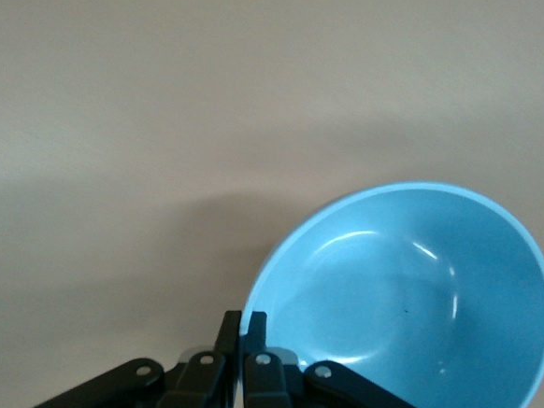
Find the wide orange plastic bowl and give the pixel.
I can't spot any wide orange plastic bowl.
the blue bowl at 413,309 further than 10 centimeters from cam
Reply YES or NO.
YES.
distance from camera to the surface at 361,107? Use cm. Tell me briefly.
I'd estimate 25.1 centimeters.
